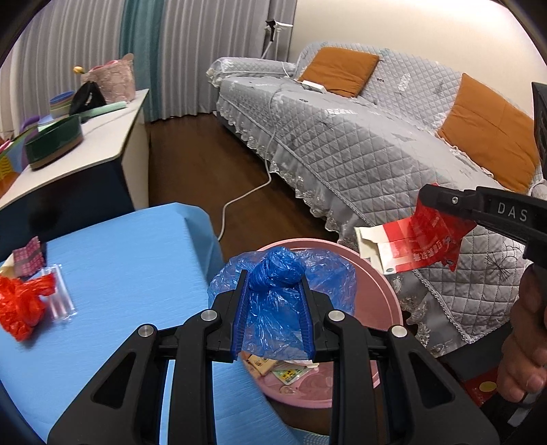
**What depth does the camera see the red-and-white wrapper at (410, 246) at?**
16.8 cm.

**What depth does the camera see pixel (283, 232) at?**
74.4 cm.

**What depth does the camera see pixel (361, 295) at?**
31.8 cm.

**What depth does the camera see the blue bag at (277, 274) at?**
10.7 cm.

